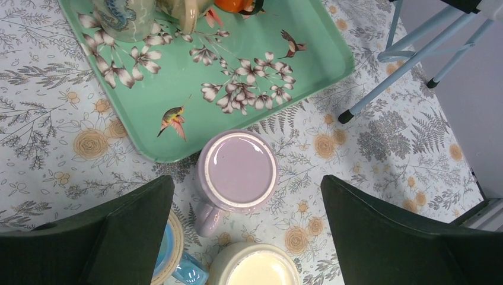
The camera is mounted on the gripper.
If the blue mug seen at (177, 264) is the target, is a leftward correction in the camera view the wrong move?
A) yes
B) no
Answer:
B
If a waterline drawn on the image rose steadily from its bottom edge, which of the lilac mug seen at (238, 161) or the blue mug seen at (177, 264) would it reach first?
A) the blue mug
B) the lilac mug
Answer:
A
